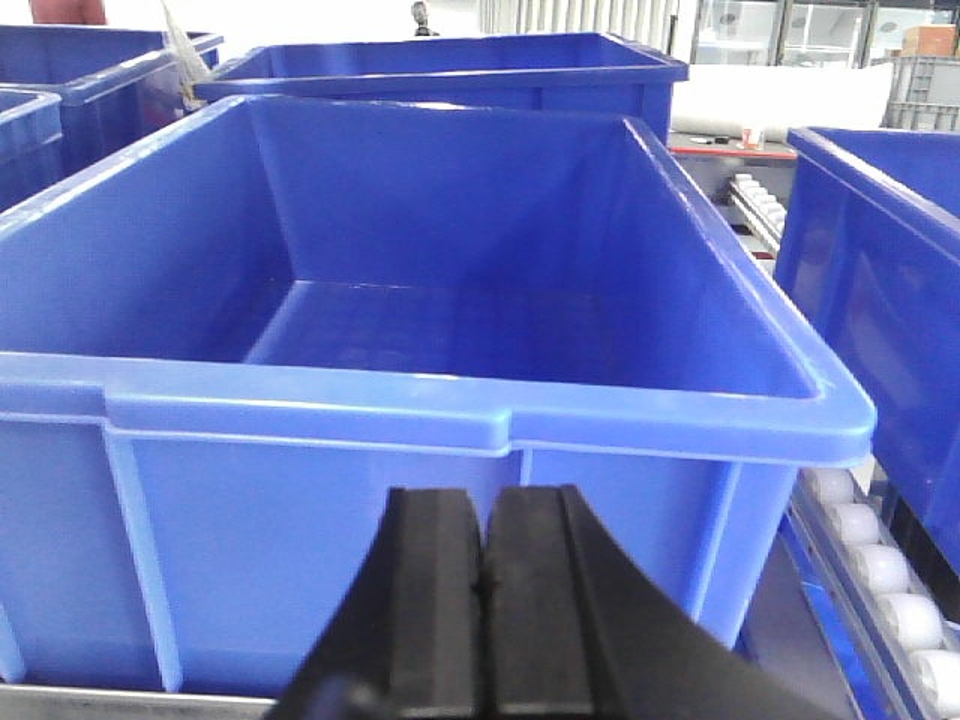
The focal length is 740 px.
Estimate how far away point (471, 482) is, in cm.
25.2
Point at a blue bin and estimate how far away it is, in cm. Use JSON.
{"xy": [585, 71], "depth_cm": 72.1}
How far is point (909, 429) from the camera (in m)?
0.459
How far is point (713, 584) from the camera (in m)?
0.279
